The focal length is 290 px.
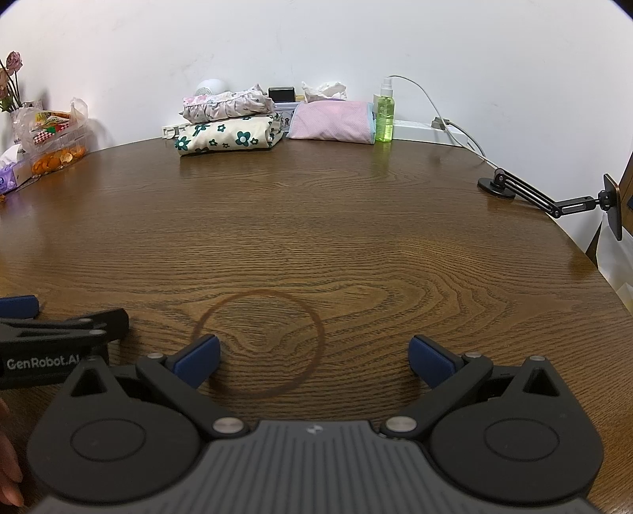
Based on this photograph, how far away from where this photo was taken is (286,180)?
34.2cm

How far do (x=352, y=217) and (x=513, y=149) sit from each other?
60.6cm

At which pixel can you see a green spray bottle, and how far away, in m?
(385, 115), 0.477 m

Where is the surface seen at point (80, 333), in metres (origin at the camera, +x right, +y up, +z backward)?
(-0.105, -0.028, -0.098)

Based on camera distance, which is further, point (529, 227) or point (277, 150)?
point (277, 150)

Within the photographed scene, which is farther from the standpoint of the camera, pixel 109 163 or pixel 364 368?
pixel 109 163

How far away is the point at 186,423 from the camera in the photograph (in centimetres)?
5.3

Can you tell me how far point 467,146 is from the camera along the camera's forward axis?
510 millimetres

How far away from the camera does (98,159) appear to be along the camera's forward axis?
546 millimetres

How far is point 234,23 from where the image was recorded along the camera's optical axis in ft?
1.52

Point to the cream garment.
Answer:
[228, 137]

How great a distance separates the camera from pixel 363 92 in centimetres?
55.2

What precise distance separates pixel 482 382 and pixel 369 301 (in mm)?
118

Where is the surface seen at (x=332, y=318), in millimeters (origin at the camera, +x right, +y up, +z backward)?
(9, -29, -177)

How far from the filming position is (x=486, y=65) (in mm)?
465

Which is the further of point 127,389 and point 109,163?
point 109,163

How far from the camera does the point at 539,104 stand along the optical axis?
48.9 centimetres

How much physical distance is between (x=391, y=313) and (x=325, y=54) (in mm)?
588

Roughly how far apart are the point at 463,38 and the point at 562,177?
473 mm
